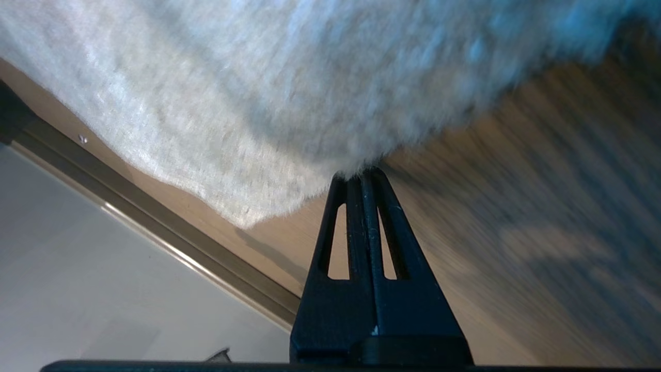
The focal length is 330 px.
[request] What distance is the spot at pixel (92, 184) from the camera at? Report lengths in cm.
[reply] 63.3 cm
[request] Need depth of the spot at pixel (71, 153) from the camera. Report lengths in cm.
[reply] 62.4 cm
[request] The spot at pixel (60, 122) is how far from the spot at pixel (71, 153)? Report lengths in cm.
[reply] 9.1 cm
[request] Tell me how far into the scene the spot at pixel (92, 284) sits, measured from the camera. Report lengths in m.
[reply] 0.612 m
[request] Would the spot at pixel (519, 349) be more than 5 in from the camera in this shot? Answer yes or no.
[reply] yes
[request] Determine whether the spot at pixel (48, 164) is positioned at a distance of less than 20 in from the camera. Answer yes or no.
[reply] no
